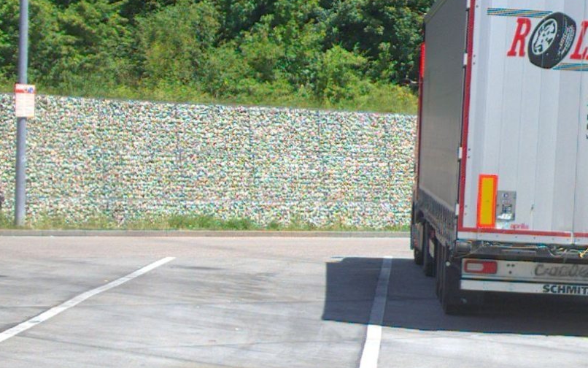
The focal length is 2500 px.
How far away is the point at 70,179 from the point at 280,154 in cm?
558

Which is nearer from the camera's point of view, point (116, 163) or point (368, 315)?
point (368, 315)

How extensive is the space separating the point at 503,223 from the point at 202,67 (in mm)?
27145

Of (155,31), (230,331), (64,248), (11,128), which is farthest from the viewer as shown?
(155,31)

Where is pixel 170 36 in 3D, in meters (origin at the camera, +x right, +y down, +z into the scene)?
(-2.68, -3.18, 54.56)

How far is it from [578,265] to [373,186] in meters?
28.4

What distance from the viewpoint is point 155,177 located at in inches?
2008

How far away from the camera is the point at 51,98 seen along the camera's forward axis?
48237 millimetres

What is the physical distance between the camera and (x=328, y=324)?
88.0 ft

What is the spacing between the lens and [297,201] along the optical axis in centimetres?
5341

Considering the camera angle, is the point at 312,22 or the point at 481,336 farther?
the point at 312,22

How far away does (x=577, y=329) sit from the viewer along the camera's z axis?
27.4 m

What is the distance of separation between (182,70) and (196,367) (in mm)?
32928

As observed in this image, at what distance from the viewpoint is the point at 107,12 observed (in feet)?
175

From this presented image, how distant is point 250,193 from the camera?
52.7 meters

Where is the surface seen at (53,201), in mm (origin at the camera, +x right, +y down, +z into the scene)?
(-4705, 351, 49269)

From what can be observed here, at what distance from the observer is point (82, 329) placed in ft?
81.3

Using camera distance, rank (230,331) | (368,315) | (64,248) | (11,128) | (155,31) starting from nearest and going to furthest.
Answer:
(230,331)
(368,315)
(64,248)
(11,128)
(155,31)

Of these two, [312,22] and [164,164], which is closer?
[164,164]

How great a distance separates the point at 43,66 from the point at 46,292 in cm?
2291

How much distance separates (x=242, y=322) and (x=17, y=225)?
2094cm

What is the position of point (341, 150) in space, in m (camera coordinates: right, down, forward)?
(1.03, -0.72, 54.70)

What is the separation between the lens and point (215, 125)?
5238 centimetres
